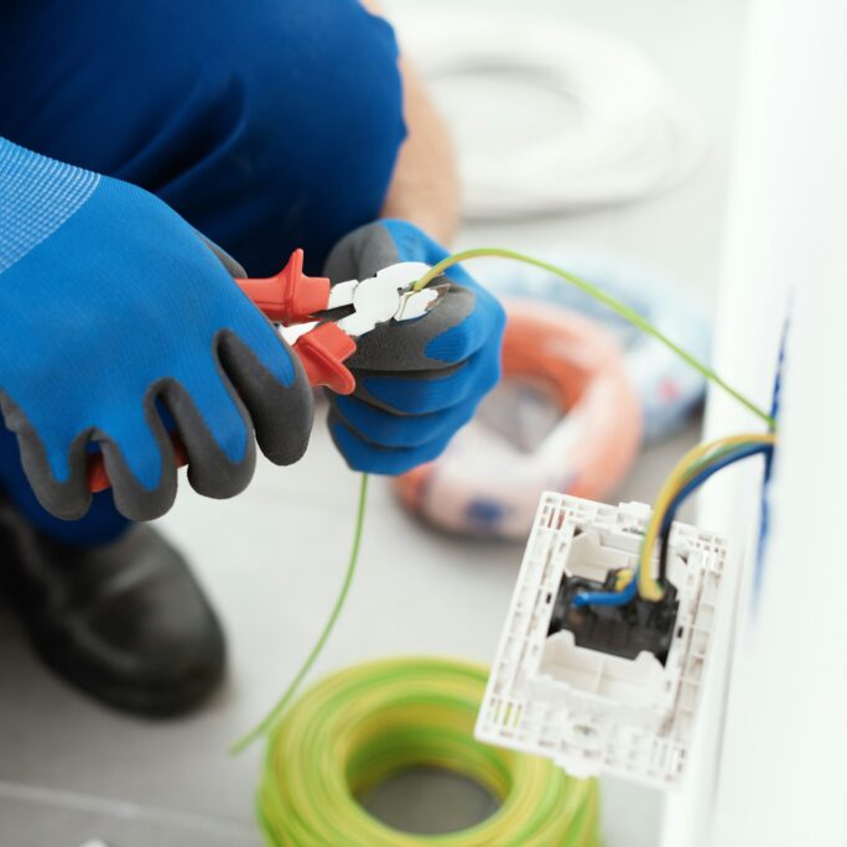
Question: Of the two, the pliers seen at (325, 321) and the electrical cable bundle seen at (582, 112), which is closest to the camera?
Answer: the pliers

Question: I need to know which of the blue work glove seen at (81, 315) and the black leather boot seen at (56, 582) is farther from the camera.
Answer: the black leather boot

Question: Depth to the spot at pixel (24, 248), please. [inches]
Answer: 33 inches

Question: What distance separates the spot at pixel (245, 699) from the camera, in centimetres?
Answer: 122 centimetres

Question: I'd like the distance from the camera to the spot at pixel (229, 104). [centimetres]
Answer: 102 centimetres

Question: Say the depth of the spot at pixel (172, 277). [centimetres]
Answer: 84 centimetres

